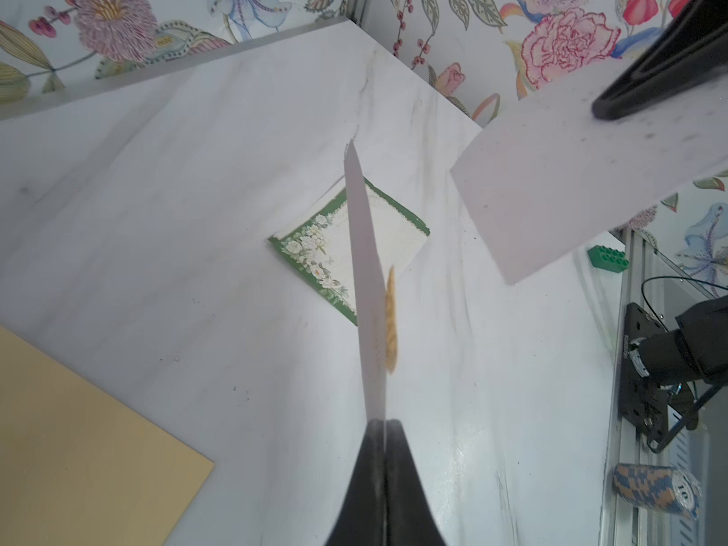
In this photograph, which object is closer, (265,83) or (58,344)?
(58,344)

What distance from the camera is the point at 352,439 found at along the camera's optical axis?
279 mm

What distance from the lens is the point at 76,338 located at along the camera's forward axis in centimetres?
25.8

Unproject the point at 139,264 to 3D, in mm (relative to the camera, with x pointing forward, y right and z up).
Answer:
(295, -203, 8)

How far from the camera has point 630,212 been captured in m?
0.071

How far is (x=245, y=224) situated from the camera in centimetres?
34.5

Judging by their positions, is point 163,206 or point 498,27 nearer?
point 163,206

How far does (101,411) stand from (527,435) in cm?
38.8

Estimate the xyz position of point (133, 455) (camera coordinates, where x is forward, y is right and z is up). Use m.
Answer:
(0.234, -0.162, -0.121)

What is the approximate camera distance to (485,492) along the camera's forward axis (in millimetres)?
289

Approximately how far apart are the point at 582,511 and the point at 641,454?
5.13 inches

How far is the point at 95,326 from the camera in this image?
0.265 metres

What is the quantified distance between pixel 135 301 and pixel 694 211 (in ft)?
2.831

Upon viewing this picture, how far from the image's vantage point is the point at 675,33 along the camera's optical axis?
90 mm

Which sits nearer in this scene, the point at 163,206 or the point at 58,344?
the point at 58,344

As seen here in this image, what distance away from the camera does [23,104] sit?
1.132 ft

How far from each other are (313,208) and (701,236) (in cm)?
72.9

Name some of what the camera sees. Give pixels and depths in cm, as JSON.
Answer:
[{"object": "tan board", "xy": [49, 426], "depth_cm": 23.0}, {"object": "letter paper", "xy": [314, 246], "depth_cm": 35.4}]
